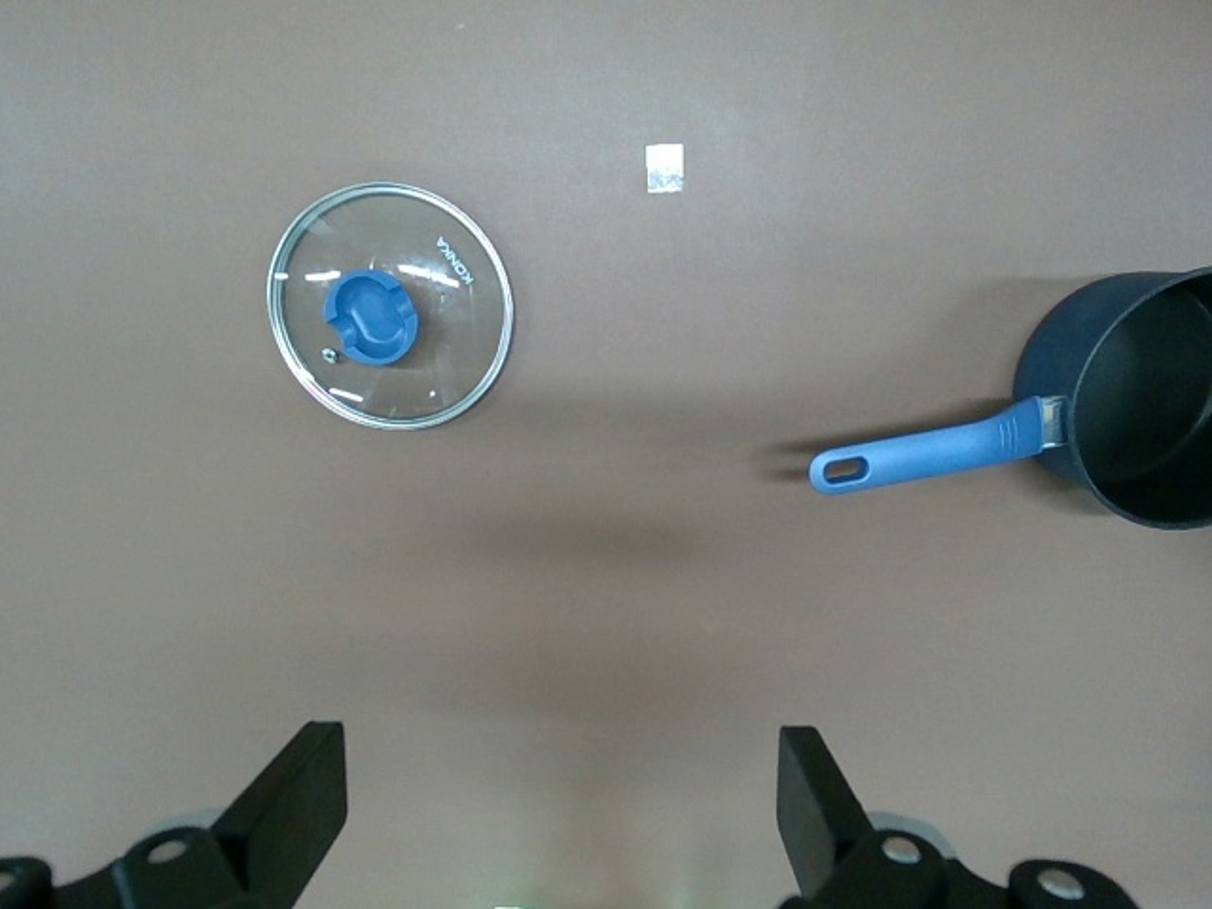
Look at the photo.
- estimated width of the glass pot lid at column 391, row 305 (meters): 0.170
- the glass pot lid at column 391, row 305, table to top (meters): 0.053
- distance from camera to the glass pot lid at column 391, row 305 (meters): 0.473
